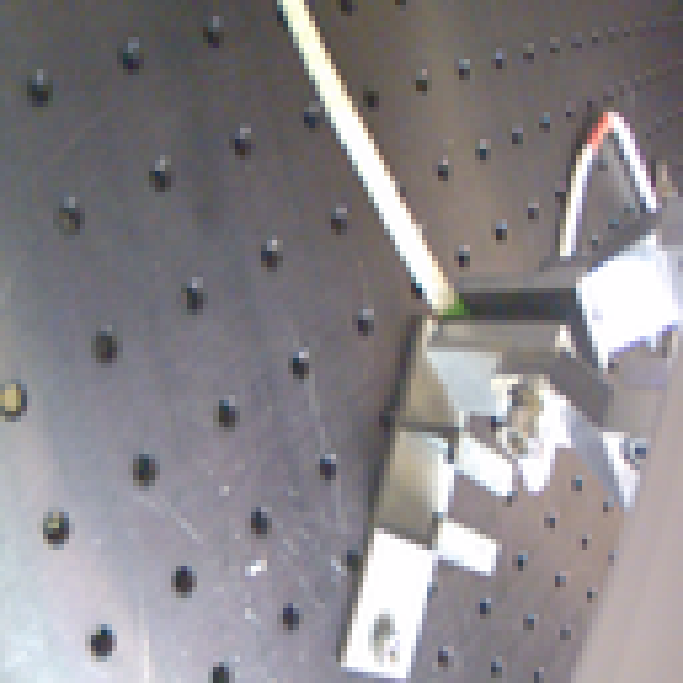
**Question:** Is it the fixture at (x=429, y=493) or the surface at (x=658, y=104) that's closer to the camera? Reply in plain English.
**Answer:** Between the surface at (x=658, y=104) and the fixture at (x=429, y=493), the nearer to the camera turns out to be the fixture at (x=429, y=493).

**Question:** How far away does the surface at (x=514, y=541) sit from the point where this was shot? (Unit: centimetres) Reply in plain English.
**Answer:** Along the camera's viewing axis, the surface at (x=514, y=541) is 20.8cm out.

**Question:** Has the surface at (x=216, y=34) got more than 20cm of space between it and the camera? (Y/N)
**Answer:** N.

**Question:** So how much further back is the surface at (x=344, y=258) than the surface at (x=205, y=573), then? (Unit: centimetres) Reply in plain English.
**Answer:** The surface at (x=344, y=258) is more remote from the camera than the surface at (x=205, y=573) by 2.8cm.

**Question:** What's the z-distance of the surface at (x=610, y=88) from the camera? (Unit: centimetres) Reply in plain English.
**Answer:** In camera coordinates, the surface at (x=610, y=88) has a depth of 26.7cm.

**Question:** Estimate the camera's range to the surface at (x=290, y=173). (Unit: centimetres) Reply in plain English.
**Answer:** The distance between the lens and the surface at (x=290, y=173) is 15.3cm.

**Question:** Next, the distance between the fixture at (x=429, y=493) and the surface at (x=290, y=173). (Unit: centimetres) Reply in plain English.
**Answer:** The vector from the fixture at (x=429, y=493) to the surface at (x=290, y=173) has a length of 8.7cm.

